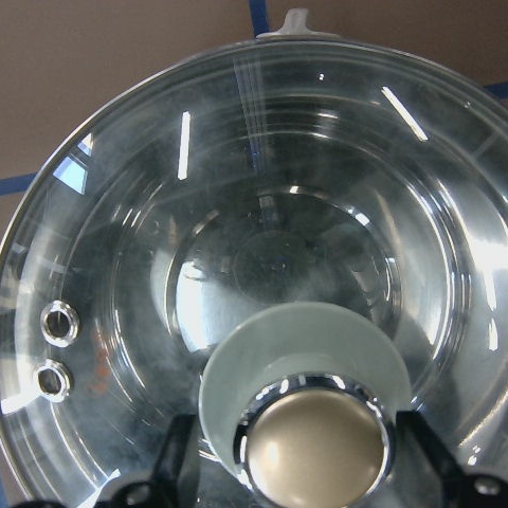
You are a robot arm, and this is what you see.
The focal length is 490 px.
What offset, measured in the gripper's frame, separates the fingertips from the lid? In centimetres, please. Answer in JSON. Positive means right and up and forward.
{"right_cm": 7.9, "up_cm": 5.0, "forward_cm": 8.6}

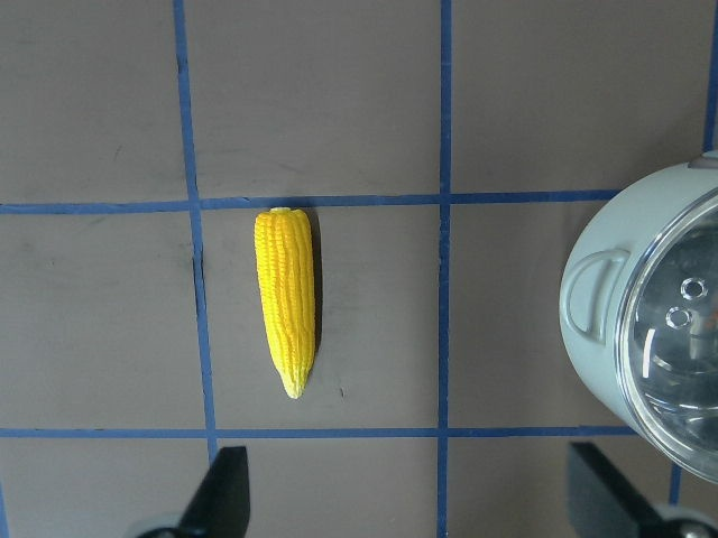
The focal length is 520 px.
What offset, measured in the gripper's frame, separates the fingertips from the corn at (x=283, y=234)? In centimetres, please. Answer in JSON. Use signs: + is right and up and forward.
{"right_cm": -8.2, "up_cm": 5.8, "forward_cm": 30.3}

